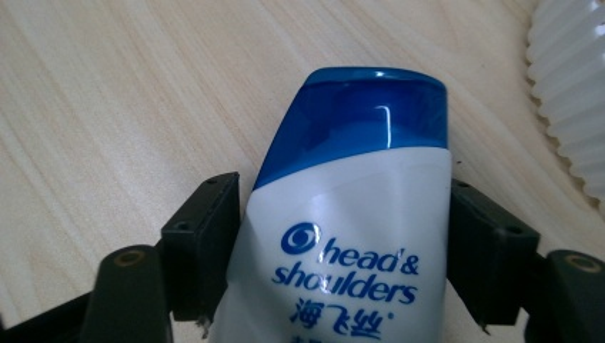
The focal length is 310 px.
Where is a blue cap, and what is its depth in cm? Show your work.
Position in the image: (364, 110)
Opposite edges: (279, 130), (446, 95)
Size in the image = sqrt((446 - 279)**2 + (130 - 95)**2) = 171 px
Physical size ~ 4.5 cm
Depth = focal length * physical size / size in the image = 310 * 4.5 / 171 = 8.2 cm
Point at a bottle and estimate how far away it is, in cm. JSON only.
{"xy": [337, 270], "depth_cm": 6.8}
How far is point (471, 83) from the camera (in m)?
0.12
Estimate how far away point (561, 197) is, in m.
0.11
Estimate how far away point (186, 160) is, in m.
0.11
